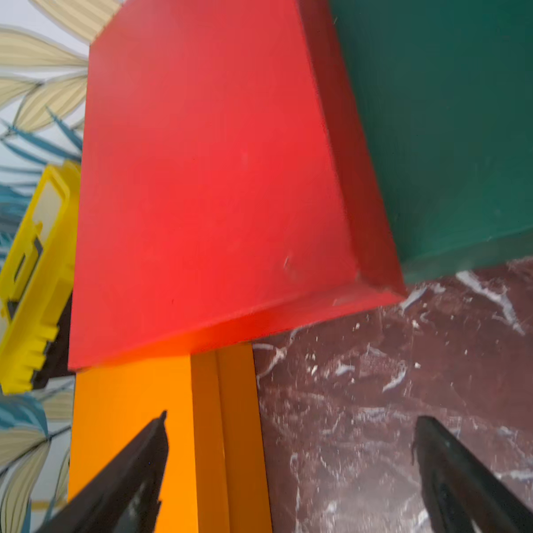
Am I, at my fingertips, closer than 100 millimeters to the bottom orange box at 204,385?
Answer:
nope
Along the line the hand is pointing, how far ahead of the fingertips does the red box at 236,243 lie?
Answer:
about 90 millimeters
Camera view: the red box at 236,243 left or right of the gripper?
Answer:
left
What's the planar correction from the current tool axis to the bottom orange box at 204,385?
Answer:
left by 99 millimeters, then down by 179 millimeters
